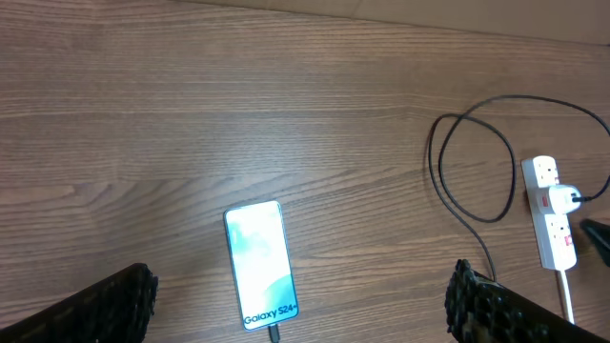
If the gripper moves 60 cm in the direction it points, is it still short of the phone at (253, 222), or not?

Nope.

how far left-right is the phone relative to the hand
In centimetres, please. No need to be exact.

7 cm to the left.

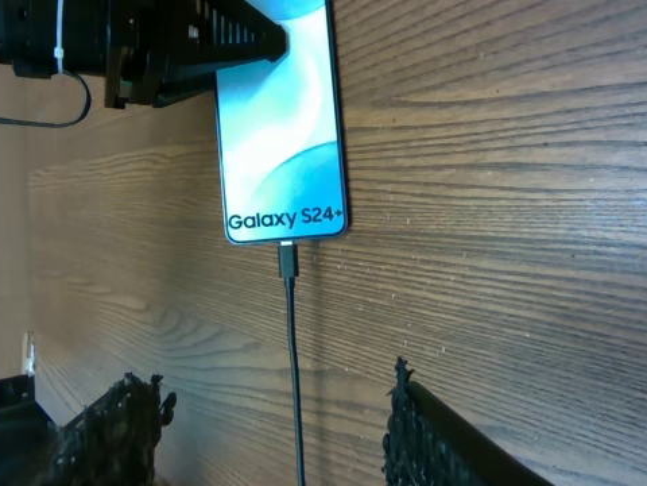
If the gripper moves 12 cm in the direction it points, is it still short of the phone, or not?

Yep.

